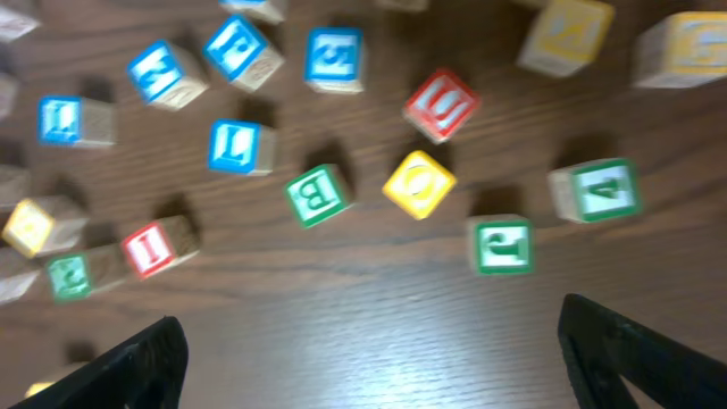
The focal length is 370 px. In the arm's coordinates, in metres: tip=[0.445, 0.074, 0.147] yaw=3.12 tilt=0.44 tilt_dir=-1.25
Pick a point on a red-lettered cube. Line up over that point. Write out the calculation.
Red-lettered cube: pixel (443, 103)
Spot straight below the gripper: (397, 250)
Error right in the image: about 0.028 m
Error up in the image: about 0.089 m
Image right, in the arm's axes = (cos(yaw), sin(yaw)) = (cos(3.12), sin(3.12)) = (-1.000, 0.022)
Image up, in the arm's axes = (-sin(yaw), cos(yaw)) = (-0.022, -1.000)
Move = error right * image right + error up * image up = 0.028 * (-1.000, 0.022) + 0.089 * (-0.022, -1.000) = (-0.030, -0.088) m
Target = tip + move = (0.445, 0.074) + (-0.030, -0.088) = (0.415, -0.014) m
Length of the move = sqrt((-0.030)^2 + (-0.088)^2) = 0.093 m
Lined up already (within 0.02 m)? 0.093 >= 0.02, so no
